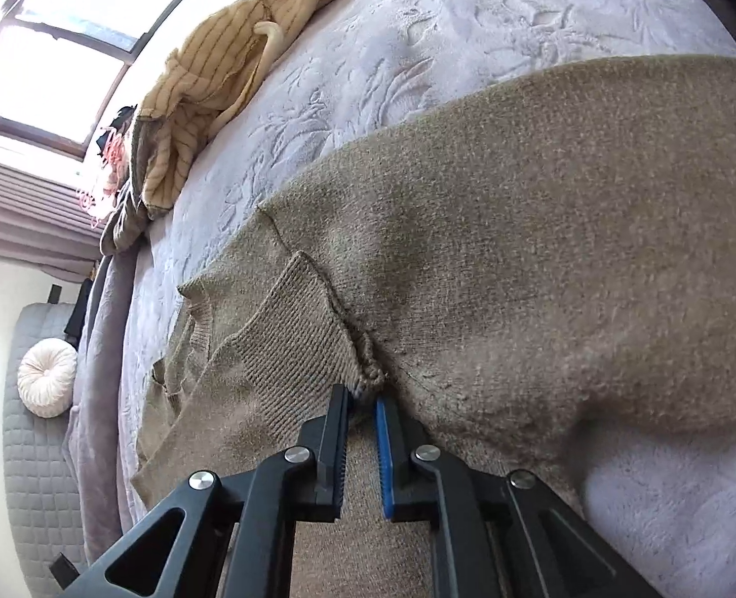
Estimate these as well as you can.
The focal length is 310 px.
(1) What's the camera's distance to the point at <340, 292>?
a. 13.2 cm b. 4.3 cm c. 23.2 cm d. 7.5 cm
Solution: a
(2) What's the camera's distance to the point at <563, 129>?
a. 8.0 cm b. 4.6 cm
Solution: a
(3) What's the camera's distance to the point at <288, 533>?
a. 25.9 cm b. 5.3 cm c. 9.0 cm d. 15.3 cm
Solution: b
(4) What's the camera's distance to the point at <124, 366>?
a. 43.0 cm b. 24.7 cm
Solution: a
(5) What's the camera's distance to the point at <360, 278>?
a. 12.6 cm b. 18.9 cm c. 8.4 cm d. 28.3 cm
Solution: a
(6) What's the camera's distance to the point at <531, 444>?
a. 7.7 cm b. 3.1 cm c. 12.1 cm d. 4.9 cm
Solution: a
